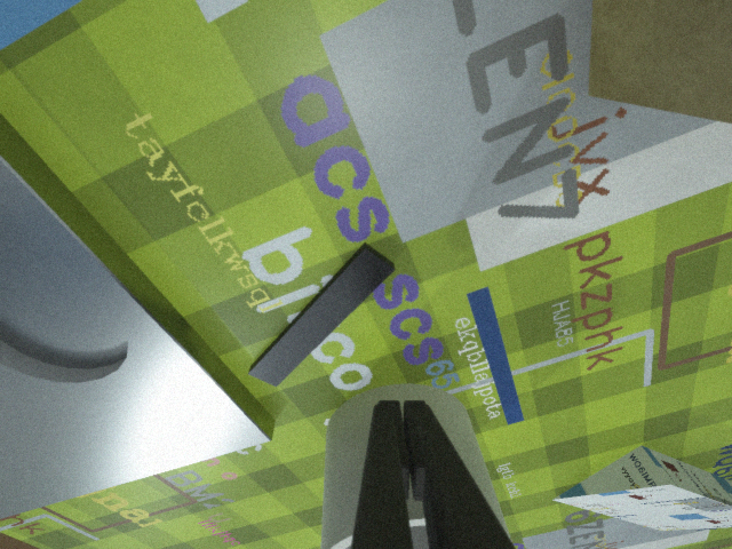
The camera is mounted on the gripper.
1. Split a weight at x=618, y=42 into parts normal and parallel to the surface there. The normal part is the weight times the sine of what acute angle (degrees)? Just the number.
0
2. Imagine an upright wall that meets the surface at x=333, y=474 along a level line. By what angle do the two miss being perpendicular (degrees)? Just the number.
89
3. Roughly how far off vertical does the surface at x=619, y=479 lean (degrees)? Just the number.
0
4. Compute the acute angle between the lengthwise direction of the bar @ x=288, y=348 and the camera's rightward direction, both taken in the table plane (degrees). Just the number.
50
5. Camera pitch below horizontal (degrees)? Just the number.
57
